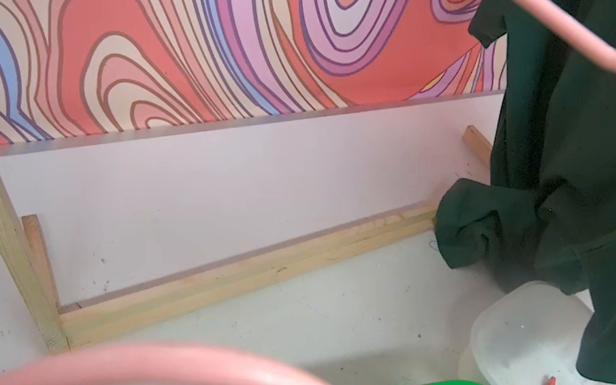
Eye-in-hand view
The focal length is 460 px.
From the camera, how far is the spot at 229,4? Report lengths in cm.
about 59.0 centimetres
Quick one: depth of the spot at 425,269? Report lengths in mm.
about 530 millimetres
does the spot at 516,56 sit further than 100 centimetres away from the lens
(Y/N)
N
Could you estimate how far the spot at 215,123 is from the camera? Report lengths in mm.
about 663 millimetres
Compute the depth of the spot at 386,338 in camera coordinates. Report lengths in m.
about 0.458 metres
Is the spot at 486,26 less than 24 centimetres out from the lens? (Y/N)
N
